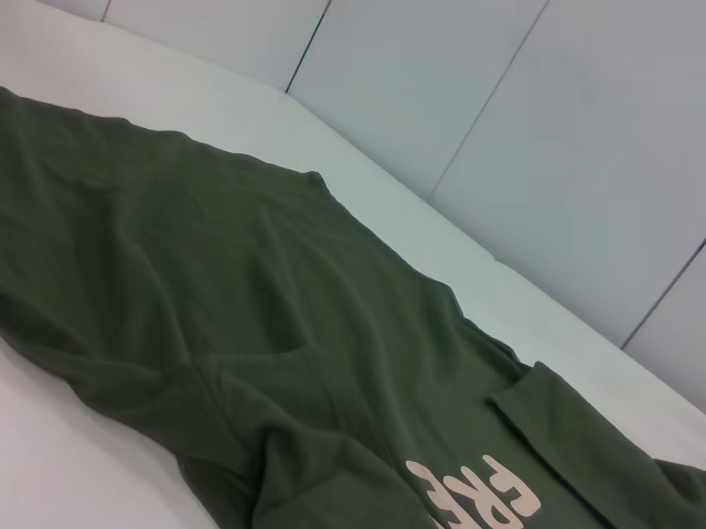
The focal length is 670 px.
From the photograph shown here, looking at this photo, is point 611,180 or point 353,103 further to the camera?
point 353,103

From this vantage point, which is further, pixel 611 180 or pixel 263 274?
pixel 611 180

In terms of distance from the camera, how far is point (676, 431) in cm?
72.0

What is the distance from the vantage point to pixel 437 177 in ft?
3.71

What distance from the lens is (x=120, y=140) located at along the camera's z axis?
613mm

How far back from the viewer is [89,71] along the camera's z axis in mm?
778

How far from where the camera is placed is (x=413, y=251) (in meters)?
0.81

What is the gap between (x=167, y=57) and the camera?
1039 millimetres

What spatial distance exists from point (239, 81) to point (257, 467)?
989 mm

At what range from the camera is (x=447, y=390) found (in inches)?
20.14

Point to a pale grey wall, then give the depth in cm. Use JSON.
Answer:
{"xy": [530, 122], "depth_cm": 103.8}

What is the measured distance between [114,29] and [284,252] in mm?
634

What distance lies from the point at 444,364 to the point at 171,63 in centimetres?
69.7

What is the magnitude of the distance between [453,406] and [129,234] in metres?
0.26

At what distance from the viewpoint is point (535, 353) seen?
0.71m

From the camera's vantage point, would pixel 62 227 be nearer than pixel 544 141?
Yes

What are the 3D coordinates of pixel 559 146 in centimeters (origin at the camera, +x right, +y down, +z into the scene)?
(31.9, -18.4, 100.9)

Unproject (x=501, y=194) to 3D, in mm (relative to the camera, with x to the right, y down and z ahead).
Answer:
(245, -118, 1061)
